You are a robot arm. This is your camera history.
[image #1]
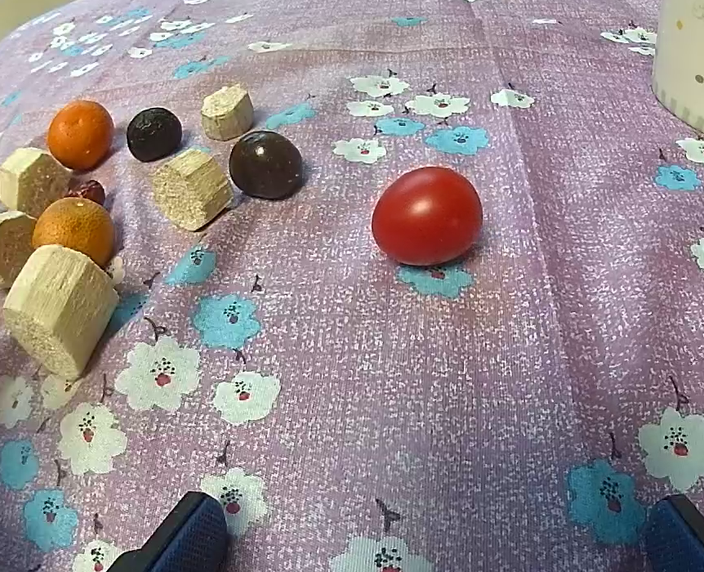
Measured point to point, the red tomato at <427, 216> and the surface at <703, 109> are 165 mm apart.
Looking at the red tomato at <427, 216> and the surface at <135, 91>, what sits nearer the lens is the red tomato at <427, 216>.
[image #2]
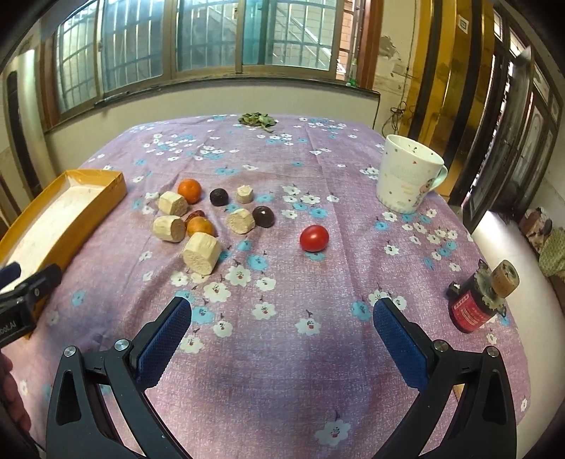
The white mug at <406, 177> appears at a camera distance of 262 mm.
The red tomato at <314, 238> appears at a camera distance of 227 mm.
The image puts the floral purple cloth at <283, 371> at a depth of 145 mm.
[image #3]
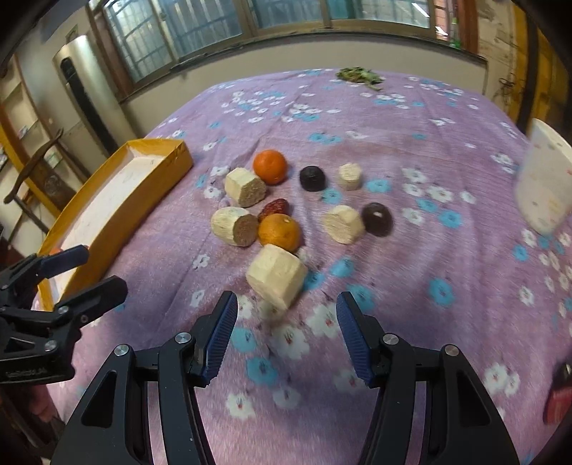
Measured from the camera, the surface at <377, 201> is 181 mm away.
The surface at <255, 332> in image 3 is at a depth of 139 mm.
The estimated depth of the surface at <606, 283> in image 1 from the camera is 139 mm.
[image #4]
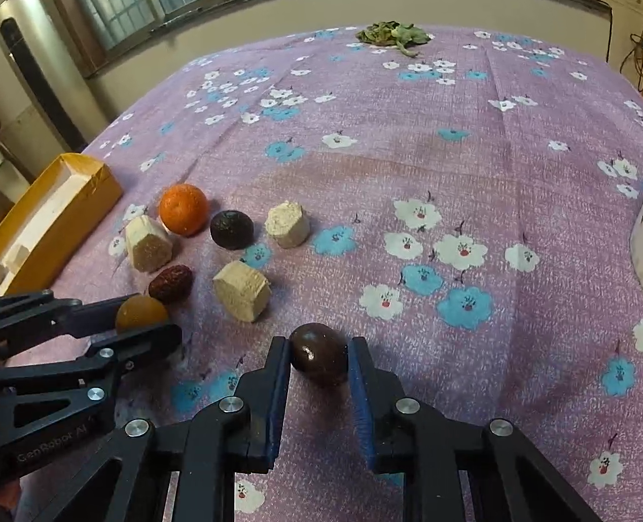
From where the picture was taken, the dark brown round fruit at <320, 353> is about 114 mm away.
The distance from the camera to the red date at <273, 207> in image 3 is 182 mm.
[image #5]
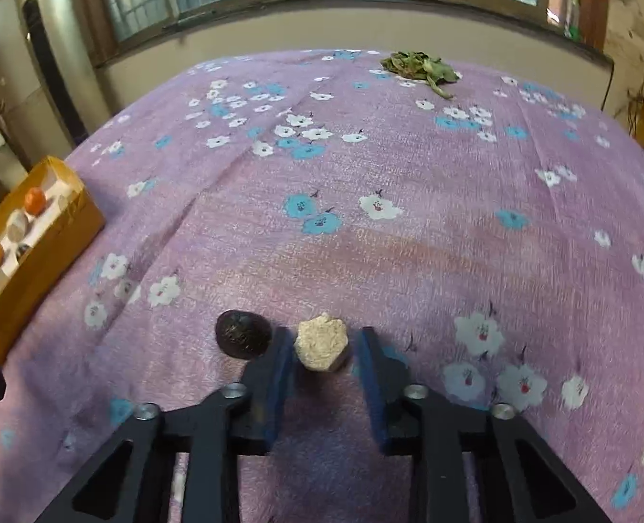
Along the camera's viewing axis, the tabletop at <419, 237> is 157 mm out.
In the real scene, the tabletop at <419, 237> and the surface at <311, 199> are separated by 73 mm, point to point.
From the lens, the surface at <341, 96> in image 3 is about 339 mm away.
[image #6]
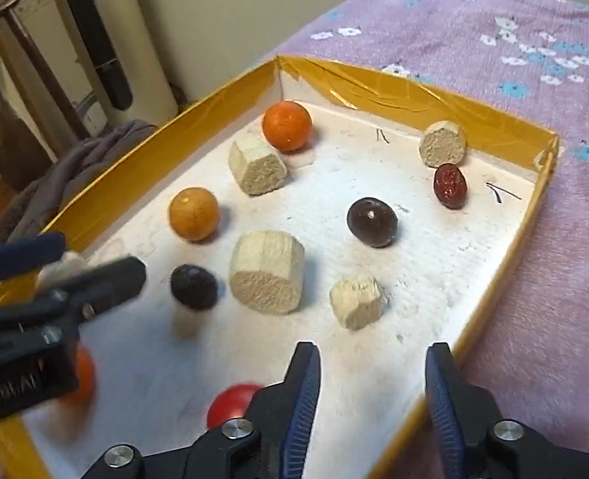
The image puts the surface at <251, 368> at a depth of 181 mm.
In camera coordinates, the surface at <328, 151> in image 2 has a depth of 454 mm.
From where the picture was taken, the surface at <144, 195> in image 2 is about 279 mm away.
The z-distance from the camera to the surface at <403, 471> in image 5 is 91 mm.
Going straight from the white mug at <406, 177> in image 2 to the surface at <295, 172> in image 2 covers 184 mm.
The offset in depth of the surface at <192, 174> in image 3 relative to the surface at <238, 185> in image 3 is 82 mm.
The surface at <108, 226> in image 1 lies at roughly 167 mm from the camera.
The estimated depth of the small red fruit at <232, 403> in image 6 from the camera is 145 mm.
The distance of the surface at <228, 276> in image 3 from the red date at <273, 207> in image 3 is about 67 mm.
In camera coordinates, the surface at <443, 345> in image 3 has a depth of 104 mm.
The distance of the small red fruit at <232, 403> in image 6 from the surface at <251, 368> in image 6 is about 36 mm.
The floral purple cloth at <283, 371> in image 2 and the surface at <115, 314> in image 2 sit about 169 mm from each other.
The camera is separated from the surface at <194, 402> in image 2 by 119 mm.
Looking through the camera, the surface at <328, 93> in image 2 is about 1106 mm away.
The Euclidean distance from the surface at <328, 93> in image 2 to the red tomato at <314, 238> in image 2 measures 1267 mm.
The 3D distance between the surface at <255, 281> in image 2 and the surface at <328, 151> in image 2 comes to 364 mm.
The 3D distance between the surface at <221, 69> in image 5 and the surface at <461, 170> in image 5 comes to 433 mm.
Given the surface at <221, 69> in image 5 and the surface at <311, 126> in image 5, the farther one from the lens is the surface at <221, 69> in image 5.
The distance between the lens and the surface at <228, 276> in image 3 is 166 mm.
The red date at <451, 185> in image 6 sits 212 mm from the camera.
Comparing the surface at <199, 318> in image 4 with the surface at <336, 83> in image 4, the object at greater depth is the surface at <336, 83> in image 4.
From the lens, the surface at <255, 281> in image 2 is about 208 mm away.
